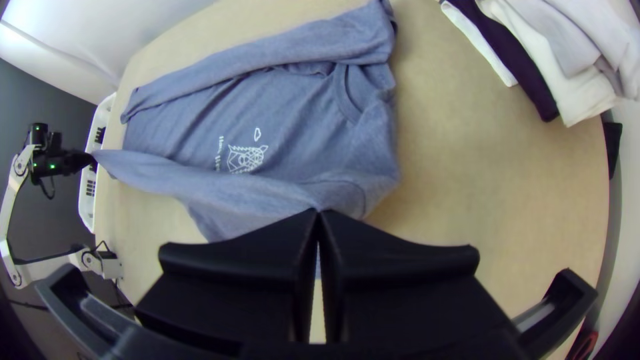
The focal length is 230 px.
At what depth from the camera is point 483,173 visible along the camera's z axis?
17.9 centimetres

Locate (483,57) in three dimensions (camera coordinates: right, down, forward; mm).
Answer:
(189, -111, 199)

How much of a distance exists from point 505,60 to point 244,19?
41.2 centimetres

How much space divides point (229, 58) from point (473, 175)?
1.127ft

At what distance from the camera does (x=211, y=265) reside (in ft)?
0.119

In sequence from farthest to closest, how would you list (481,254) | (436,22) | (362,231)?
(436,22), (481,254), (362,231)

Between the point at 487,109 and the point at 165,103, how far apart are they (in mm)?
519

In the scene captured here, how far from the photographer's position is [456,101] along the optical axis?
0.203m

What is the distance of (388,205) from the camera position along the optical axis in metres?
0.207

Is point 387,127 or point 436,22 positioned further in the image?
point 436,22

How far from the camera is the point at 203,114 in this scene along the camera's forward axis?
12.62 inches

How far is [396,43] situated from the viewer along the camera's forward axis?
24.0 centimetres

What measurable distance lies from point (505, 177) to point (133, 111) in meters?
0.719

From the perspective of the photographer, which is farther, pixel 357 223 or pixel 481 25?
pixel 481 25

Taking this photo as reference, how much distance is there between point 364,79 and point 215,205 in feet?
0.691

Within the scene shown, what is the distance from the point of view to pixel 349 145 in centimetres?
21.8

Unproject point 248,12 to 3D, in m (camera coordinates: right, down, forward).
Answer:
(-0.136, -0.264, 0.356)

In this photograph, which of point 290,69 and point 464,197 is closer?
point 464,197

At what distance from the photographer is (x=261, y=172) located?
261 mm

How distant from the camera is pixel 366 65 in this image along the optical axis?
23.6 centimetres

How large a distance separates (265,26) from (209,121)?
17.7cm

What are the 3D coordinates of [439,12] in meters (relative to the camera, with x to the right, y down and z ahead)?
(0.156, -0.185, 0.229)

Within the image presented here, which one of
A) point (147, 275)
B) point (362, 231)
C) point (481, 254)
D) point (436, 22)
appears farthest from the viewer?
point (147, 275)
